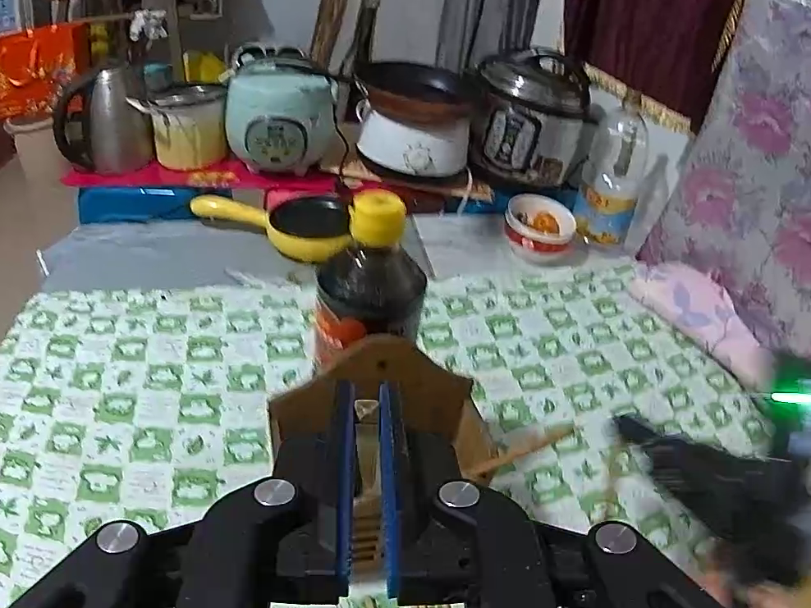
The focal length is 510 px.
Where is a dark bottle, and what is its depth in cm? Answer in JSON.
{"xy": [371, 285], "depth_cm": 31.2}
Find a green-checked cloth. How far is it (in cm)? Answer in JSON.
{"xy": [116, 404], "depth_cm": 46.3}
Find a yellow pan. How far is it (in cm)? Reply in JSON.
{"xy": [307, 230], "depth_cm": 73.2}
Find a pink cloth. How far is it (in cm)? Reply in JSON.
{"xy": [690, 311], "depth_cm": 61.8}
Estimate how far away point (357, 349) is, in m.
0.30
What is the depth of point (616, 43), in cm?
88.6
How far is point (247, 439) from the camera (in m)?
0.45
